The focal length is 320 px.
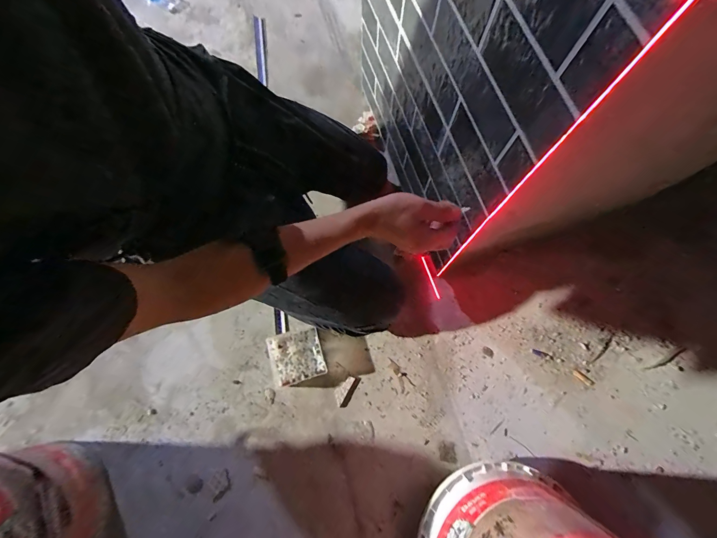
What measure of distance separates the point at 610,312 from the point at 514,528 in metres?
0.518

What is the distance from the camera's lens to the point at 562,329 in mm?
724

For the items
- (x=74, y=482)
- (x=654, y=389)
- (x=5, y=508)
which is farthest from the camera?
(x=654, y=389)

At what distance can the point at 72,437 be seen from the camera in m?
0.647

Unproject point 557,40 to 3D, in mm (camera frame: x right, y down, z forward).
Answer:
(150, -172, 242)

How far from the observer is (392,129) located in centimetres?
69.8

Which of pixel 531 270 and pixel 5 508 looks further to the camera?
pixel 531 270

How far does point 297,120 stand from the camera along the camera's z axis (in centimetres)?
59.5

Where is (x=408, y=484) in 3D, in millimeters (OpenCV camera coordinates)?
(104, 444, 662)

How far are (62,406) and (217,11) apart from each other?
1168 mm

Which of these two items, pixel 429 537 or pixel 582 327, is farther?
pixel 582 327

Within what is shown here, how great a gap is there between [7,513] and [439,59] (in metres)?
0.871

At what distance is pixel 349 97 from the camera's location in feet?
3.041

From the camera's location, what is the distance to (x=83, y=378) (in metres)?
0.686

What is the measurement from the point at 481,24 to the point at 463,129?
0.373 ft

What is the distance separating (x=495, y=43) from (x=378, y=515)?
0.785m

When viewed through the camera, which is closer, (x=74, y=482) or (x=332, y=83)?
(x=74, y=482)

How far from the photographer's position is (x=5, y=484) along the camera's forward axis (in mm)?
491

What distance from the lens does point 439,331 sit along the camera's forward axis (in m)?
0.718

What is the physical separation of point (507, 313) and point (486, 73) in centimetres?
54.8

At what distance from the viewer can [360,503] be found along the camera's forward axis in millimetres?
646

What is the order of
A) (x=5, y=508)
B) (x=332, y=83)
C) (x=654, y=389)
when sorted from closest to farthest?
(x=5, y=508) < (x=654, y=389) < (x=332, y=83)

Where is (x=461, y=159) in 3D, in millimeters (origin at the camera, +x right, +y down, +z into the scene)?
(141, -149, 440)
